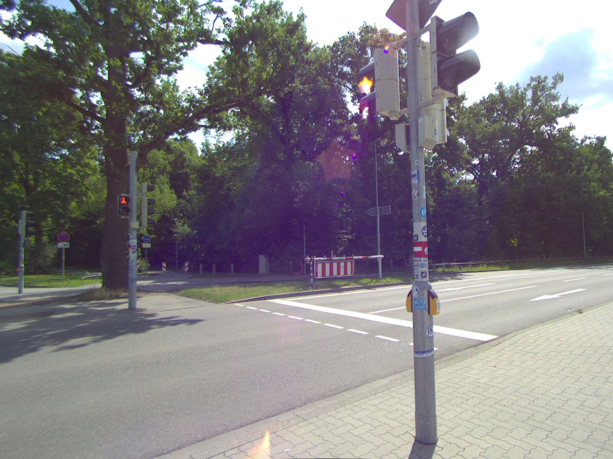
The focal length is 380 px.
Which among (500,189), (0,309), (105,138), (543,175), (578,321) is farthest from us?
(543,175)

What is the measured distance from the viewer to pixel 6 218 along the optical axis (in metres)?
41.5

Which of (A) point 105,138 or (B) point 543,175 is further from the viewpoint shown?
(B) point 543,175

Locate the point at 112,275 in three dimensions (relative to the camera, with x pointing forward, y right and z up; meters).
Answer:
(14.16, -7.05, -1.63)

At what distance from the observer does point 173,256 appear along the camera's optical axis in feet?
150

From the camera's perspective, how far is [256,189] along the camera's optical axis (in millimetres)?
23591

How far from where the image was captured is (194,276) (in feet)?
81.9

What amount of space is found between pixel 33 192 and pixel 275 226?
22.9 m

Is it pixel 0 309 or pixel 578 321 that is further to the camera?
pixel 0 309

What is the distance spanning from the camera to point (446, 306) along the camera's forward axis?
9313 millimetres

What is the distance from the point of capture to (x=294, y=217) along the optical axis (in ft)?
95.7

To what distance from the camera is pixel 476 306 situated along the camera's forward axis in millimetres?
9076

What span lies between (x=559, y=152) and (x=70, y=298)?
195 feet

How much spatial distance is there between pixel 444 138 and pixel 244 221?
2623 cm

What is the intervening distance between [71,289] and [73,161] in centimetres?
2664

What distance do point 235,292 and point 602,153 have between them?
50536 mm

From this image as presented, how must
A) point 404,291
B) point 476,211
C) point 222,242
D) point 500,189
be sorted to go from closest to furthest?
point 404,291 → point 222,242 → point 500,189 → point 476,211

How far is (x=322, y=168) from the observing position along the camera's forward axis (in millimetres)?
25815

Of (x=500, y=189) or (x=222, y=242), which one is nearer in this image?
(x=222, y=242)

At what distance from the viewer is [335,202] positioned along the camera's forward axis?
26756 mm

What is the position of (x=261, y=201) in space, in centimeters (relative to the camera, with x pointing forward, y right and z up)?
(2527, -298, 182)

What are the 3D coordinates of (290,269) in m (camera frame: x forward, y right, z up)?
(26.12, -1.05, -2.65)

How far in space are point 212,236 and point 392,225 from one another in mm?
16256
